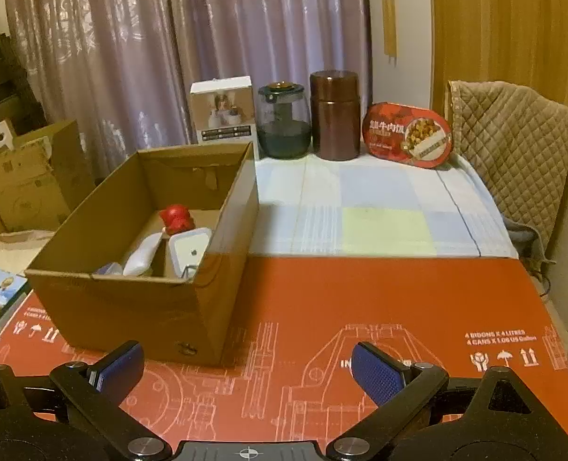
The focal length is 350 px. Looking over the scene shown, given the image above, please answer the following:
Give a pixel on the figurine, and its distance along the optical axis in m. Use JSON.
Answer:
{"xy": [176, 217], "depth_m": 0.545}

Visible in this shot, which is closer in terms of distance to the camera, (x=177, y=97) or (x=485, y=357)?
(x=485, y=357)

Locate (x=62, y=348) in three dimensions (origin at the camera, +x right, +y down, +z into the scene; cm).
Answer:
(-28.5, 14.9, 36.7)

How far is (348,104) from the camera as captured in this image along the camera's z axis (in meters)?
0.71

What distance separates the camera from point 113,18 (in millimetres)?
1339

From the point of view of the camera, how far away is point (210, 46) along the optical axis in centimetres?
143.0

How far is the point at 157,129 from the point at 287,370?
1668mm

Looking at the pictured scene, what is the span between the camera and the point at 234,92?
0.69 metres

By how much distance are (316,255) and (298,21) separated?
1287 millimetres

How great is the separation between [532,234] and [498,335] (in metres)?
0.63

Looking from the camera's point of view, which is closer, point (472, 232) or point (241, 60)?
point (472, 232)

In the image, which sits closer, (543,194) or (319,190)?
(319,190)

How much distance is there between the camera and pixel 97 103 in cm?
159.7

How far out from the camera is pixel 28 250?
1029mm

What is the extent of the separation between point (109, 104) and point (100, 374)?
1899mm

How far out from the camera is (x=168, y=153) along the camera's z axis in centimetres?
56.7

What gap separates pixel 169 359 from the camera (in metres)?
0.35

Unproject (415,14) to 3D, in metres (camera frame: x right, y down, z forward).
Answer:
(0.365, -0.582, 0.761)
